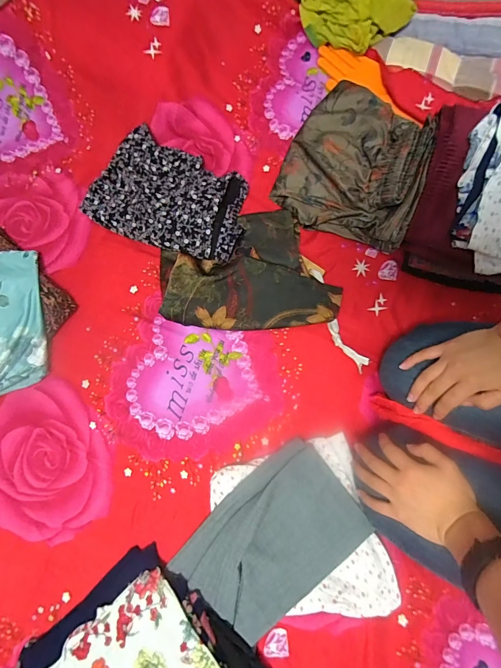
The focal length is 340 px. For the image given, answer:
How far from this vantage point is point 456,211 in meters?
0.513

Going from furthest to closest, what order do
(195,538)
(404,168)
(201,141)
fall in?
(201,141) > (404,168) > (195,538)

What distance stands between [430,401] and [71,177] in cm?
72.9

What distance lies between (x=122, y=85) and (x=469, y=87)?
25.02 inches

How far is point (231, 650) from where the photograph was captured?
0.470 m

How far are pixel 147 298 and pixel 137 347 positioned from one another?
88mm

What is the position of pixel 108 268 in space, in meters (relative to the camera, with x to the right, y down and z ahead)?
(-0.257, -0.119, 0.615)

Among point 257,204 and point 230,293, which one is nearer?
point 230,293

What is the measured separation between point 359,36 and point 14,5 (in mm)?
597

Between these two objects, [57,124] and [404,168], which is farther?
[57,124]

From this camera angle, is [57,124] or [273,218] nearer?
[273,218]

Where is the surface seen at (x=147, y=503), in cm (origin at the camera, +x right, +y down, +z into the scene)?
(-16.0, 26.4, 53.6)

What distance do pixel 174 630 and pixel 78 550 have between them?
0.186m

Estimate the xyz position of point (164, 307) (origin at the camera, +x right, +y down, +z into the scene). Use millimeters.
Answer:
(-141, -43, 555)

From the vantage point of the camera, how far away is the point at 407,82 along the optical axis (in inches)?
24.35

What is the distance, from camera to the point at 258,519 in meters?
0.490

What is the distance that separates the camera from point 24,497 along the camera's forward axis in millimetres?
544

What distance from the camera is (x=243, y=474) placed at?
20.42 inches

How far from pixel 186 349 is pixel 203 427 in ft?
0.435

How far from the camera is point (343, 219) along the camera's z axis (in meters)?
0.590

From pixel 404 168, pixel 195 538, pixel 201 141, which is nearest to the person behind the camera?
pixel 195 538

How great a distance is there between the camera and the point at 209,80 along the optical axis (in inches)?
24.94

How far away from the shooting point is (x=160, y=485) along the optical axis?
0.540 meters
